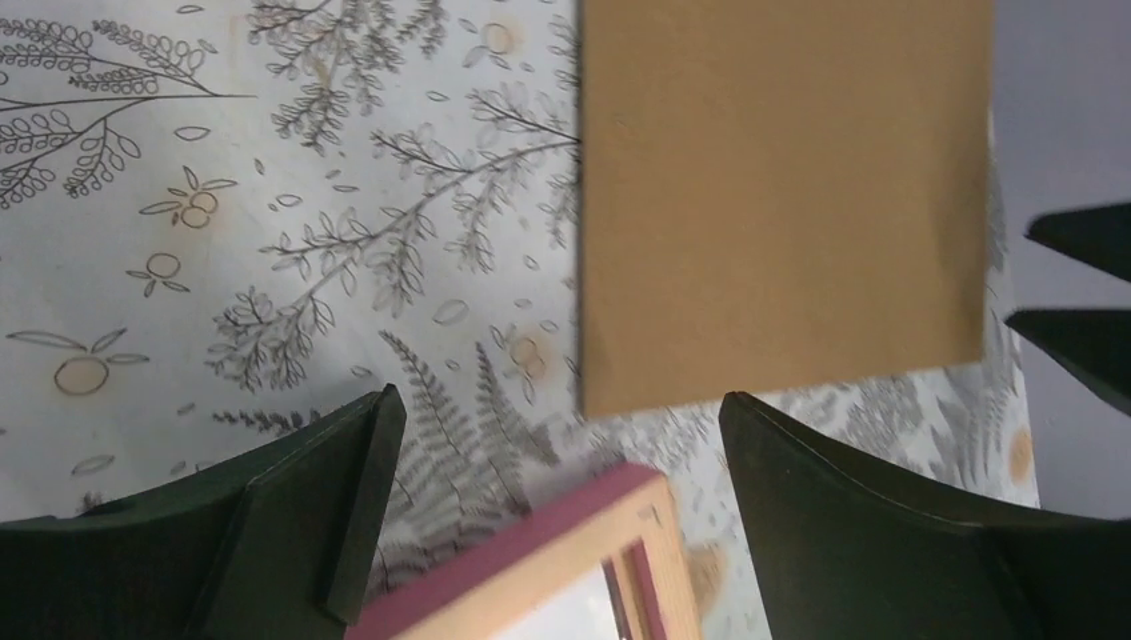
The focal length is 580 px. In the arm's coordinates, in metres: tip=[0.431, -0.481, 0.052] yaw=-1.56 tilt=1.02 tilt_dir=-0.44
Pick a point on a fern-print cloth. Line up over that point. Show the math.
Fern-print cloth: at (288, 163)
Going straight down, the gripper lands at: (502, 387)
Error right in the image ≈ -0.060 m
Error up in the image ≈ 0.058 m
Image right, in the arm's axes = (cos(yaw), sin(yaw)) = (cos(-1.56), sin(-1.56)) = (0.011, -1.000)
Image up, in the arm's axes = (-sin(yaw), cos(yaw)) = (1.000, 0.011)
Move = error right × image right + error up × image up = -0.060 × (0.011, -1.000) + 0.058 × (1.000, 0.011) = (0.057, 0.061) m
New position = tip + move = (0.431, -0.481) + (0.057, 0.061) = (0.488, -0.420) m
Distance to move = √(0.057² + 0.061²) = 0.083 m
Already lined up (within 0.02 m)? 0.083 ≥ 0.02, so no
